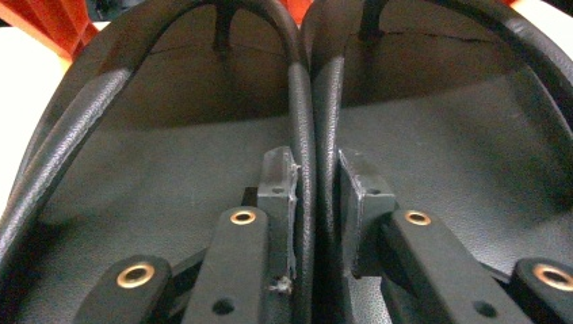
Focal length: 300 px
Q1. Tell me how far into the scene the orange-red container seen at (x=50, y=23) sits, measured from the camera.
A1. Somewhere near 13.1 centimetres.

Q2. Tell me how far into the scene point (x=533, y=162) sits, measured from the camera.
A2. Somewhere near 14.4 centimetres.

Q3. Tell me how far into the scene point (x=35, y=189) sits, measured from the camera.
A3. Somewhere near 8.5 centimetres.

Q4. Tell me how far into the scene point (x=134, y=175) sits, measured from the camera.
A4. Somewhere near 13.0 centimetres.

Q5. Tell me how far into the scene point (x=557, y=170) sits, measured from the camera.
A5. Somewhere near 14.1 centimetres.

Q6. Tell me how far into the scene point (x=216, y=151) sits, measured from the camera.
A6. Somewhere near 14.1 centimetres.

